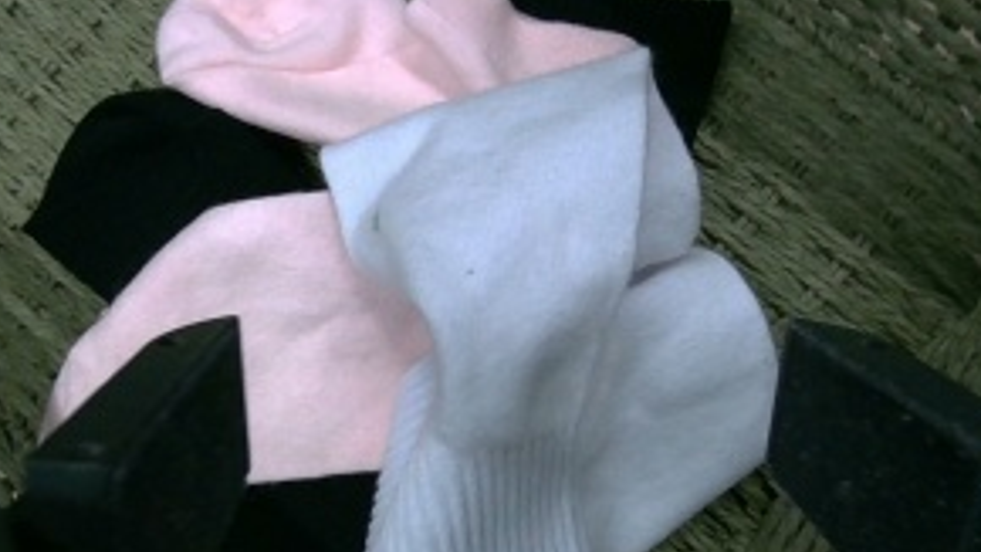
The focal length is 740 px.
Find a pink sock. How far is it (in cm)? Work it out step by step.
Position in the image: (299, 49)
Edges: (160, 42), (630, 42)
Apparent span = 630 - 160 = 470 px
Actual span ≈ 13.9 cm
Distance = focal length · actual span / apparent span = 740 · 13.9 / 470 = 21.9 cm
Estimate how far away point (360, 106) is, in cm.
21.3
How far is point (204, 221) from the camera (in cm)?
18.9
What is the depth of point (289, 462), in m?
0.204
